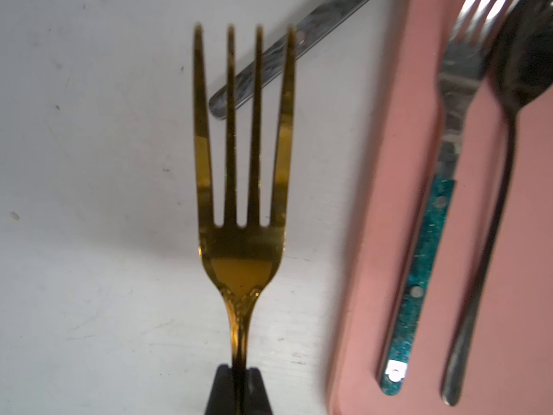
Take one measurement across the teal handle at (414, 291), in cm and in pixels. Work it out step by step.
Actual span ≈ 11.5 cm
Edge pixels: (386, 393), (447, 179)
Span in pixels = √((447 - 386)² + (393 - 179)²) = 223 px
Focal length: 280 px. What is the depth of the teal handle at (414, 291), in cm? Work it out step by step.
Depth = focal length · actual span / span in pixels = 280 · 11.5 / 223 = 14.4 cm
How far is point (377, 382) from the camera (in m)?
0.16
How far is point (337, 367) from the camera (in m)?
0.16
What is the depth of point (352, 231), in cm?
15.8
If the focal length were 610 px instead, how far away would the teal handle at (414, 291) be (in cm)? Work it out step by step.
Depth = focal length · actual span / span in pixels = 610 · 11.5 / 223 = 31.5 cm
